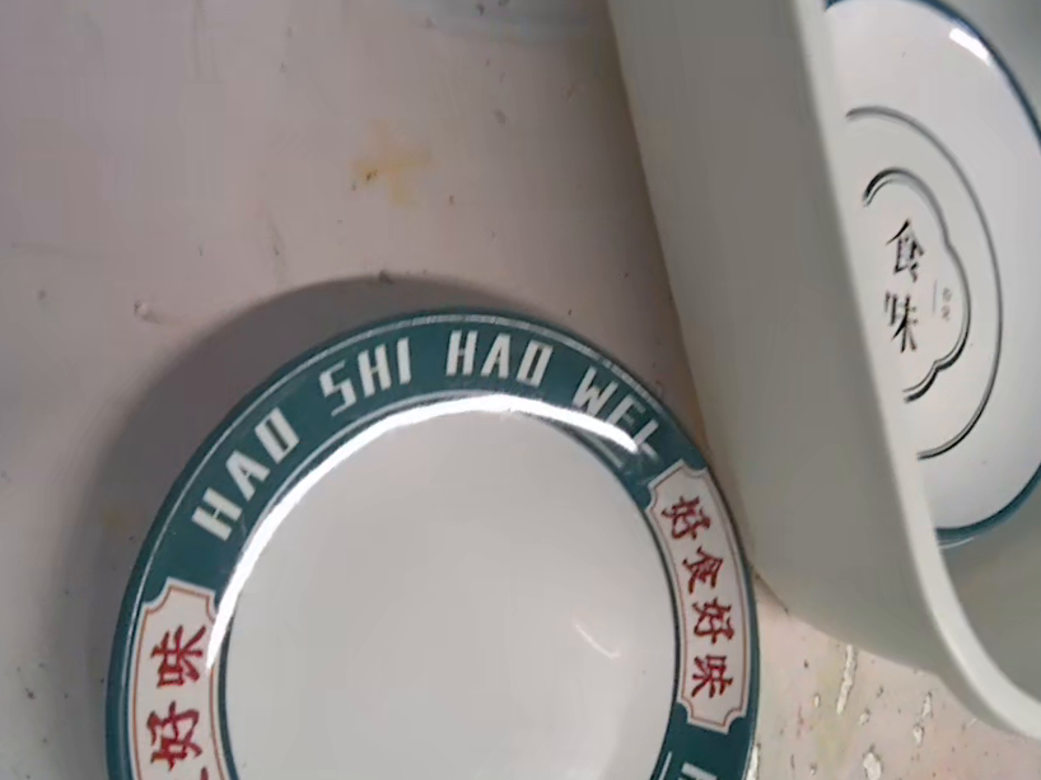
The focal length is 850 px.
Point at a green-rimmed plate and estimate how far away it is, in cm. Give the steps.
Pixel: (434, 664)
Edges: (110, 694), (754, 694)
Apparent size = 754 - 110 = 644 px
Real size ~ 17.8 cm
Depth = focal length * real size / apparent size = 850 * 17.8 / 644 = 23.5 cm
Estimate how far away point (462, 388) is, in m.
0.228
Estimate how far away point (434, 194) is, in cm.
23.7
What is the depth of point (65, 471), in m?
0.190
